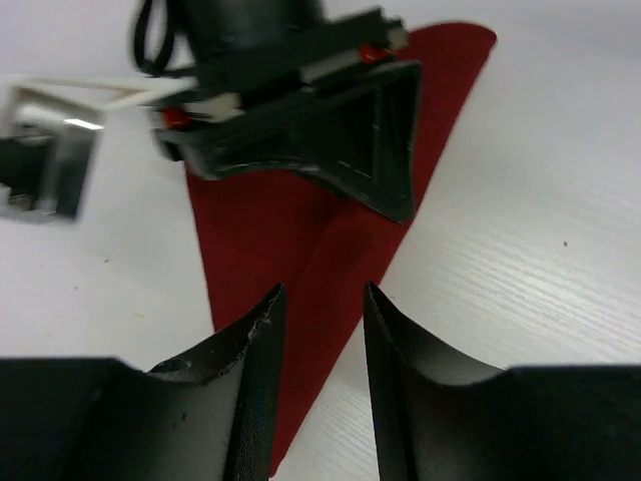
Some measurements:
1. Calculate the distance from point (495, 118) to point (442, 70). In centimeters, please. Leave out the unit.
4.6
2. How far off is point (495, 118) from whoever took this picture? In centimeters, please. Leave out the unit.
23.9
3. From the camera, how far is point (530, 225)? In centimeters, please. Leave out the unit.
22.1
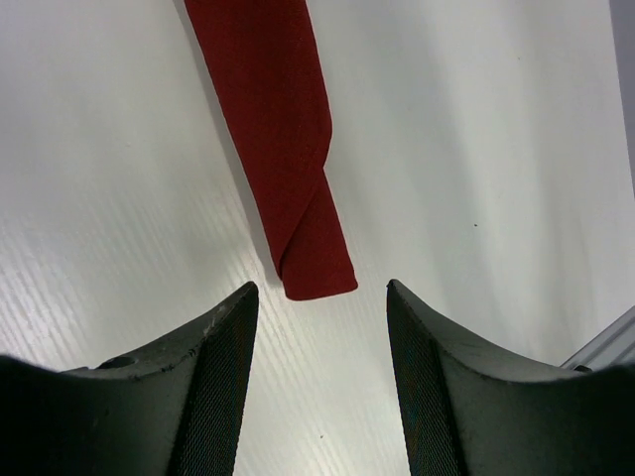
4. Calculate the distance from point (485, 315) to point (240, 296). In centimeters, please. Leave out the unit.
27.2
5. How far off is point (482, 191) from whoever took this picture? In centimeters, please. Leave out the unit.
32.1
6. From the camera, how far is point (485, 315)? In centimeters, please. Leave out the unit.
33.5
